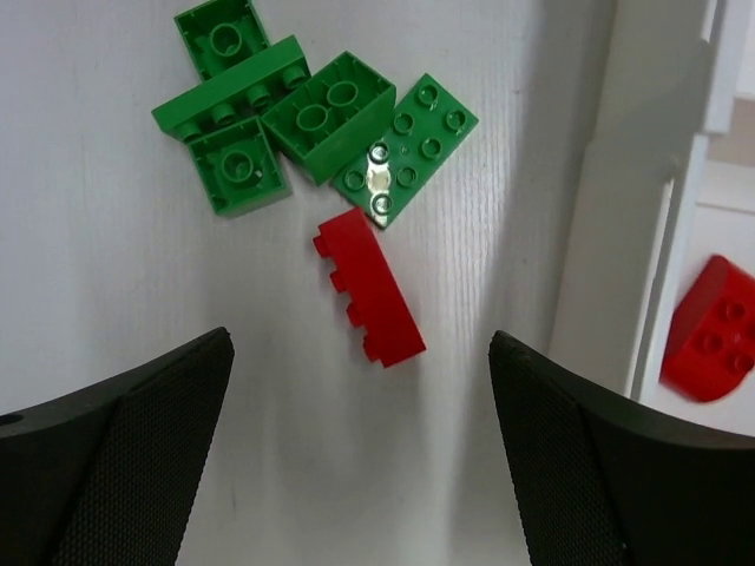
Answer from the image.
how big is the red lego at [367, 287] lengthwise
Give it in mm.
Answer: Roughly 64 millimetres.
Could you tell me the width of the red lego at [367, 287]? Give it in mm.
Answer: Roughly 20 millimetres.
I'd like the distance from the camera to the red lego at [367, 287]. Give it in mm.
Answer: Roughly 184 millimetres.
